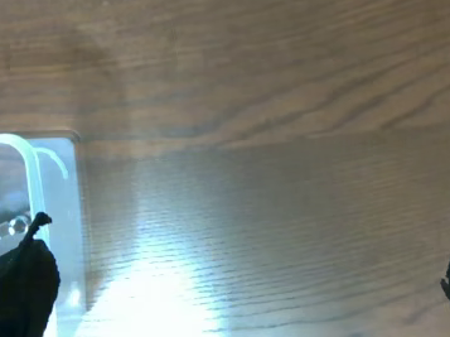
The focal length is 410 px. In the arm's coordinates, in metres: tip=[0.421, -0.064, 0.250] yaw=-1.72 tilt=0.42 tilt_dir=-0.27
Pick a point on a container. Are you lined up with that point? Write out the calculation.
Container: pixel (18, 171)
Going straight down, the gripper lands at: (234, 160)
Offset right in the picture ~ -0.186 m
Offset up in the picture ~ -0.010 m
Picture right, in the arm's axes = (cos(yaw), sin(yaw)) = (cos(-1.72), sin(-1.72)) = (-0.149, -0.989)
Picture up, in the arm's axes = (-sin(yaw), cos(yaw)) = (0.989, -0.149)
Move = offset right * picture right + offset up * picture up = -0.186 * (-0.149, -0.989) + (-0.010) * (0.989, -0.149) = (0.018, 0.185) m
New position = tip + move = (0.421, -0.064) + (0.018, 0.185) = (0.439, 0.121) m
Distance to move = sqrt(0.018**2 + 0.185**2) = 0.186 m
Lined up (within 0.02 m)? 0.186 >= 0.02, so no
